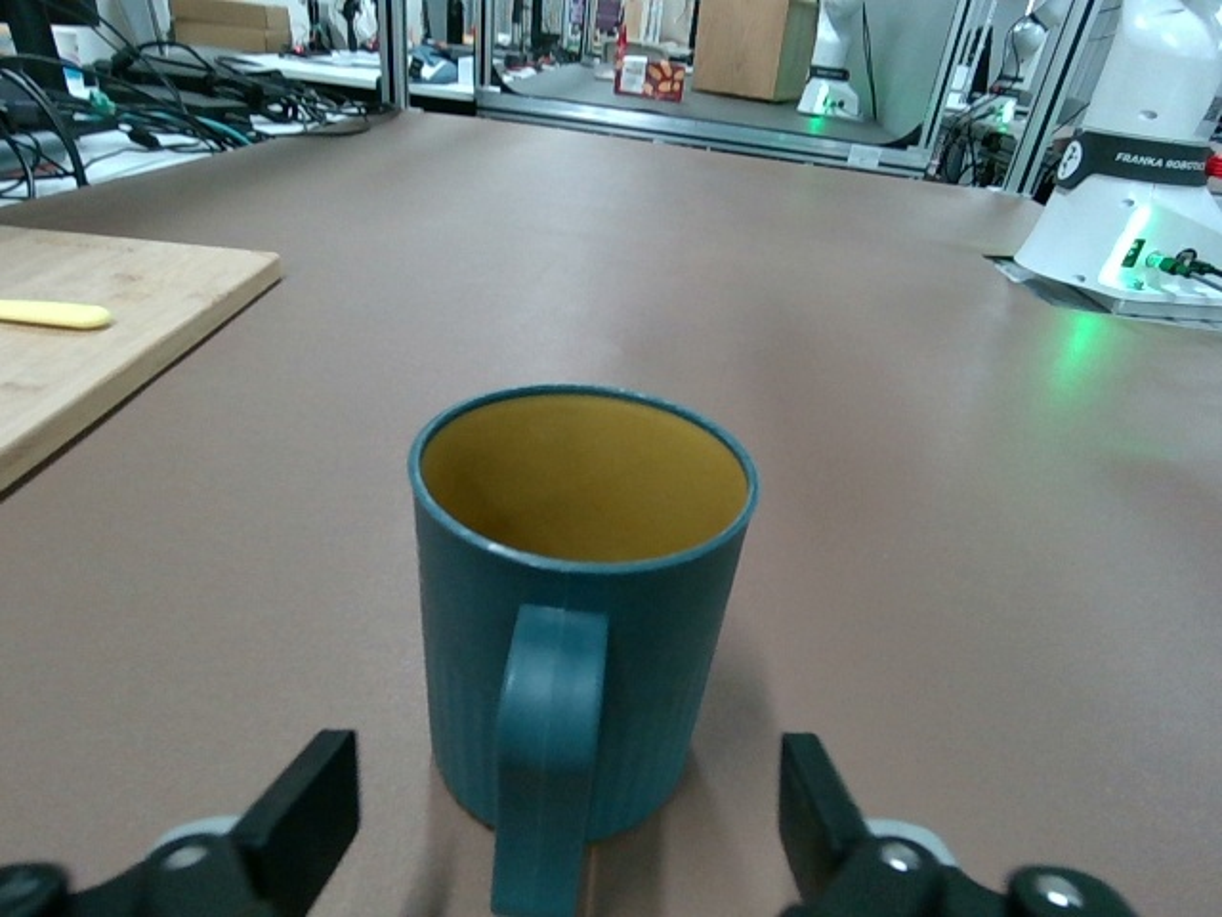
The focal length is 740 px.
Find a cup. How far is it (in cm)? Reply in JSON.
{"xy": [650, 612], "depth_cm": 15.0}
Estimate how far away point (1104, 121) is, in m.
0.702
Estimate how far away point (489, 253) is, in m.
0.649
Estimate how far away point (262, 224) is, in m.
0.645
